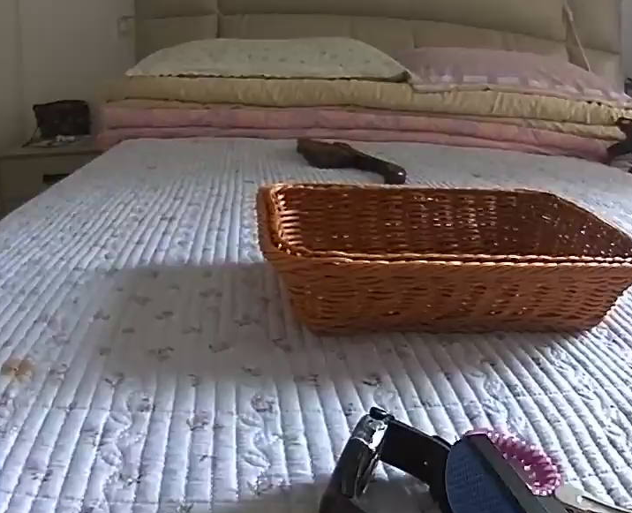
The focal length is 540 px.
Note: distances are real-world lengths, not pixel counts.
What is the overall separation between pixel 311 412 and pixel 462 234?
0.892 feet

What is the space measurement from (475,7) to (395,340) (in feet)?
5.879

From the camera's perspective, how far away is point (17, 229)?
53.5 cm

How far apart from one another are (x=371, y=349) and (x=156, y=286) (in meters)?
0.174

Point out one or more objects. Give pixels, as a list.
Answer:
- brown wicker basket (448, 259)
- purple coil band (523, 457)
- black watch (382, 501)

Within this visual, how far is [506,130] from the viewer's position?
4.336 ft

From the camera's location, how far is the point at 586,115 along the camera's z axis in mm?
1351

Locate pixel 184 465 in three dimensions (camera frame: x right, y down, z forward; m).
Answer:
(-0.057, 0.093, 0.225)

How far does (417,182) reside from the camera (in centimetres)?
84.6

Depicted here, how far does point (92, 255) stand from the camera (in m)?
0.463

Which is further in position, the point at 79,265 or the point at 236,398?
the point at 79,265

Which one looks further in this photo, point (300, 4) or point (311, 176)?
point (300, 4)

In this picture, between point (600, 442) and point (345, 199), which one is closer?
point (600, 442)

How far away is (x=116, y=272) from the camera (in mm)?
431

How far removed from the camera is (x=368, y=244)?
477mm

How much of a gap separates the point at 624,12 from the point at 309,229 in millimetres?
2270

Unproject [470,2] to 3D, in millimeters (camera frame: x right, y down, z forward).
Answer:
(586, -905, 1762)

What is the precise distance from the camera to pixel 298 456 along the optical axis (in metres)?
0.238
